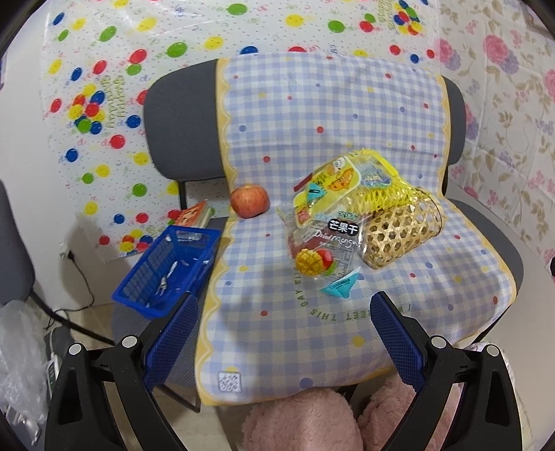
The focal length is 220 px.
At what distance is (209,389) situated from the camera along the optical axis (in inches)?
8.26

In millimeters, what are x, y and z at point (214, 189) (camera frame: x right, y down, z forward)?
(-188, -110, 644)

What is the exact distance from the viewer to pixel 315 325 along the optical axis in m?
0.256

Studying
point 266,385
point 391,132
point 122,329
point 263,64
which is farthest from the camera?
point 391,132

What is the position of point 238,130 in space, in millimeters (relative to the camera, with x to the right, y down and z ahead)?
(-82, -197, 430)

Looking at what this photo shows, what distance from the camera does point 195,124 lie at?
42.0 centimetres

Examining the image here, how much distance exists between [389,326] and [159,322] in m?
0.101

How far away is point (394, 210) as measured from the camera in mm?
290

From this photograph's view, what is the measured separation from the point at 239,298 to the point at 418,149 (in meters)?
0.530

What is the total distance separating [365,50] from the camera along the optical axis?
1.561 feet

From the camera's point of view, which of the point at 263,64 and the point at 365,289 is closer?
the point at 365,289

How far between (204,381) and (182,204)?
0.407 m

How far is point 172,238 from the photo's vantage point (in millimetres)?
364

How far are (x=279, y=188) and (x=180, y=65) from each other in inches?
16.21

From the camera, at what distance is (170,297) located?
0.299 metres

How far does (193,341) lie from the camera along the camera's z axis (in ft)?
0.823

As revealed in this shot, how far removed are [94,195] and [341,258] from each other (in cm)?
72.3

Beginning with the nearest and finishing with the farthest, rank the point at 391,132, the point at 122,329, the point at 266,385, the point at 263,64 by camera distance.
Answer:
the point at 266,385, the point at 122,329, the point at 263,64, the point at 391,132

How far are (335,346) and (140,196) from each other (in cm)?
64.8

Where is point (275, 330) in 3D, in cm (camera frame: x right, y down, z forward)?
(-0.3, 13.2, 26.0)

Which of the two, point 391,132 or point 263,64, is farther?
point 391,132

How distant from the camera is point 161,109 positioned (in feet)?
1.315

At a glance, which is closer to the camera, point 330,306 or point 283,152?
point 330,306
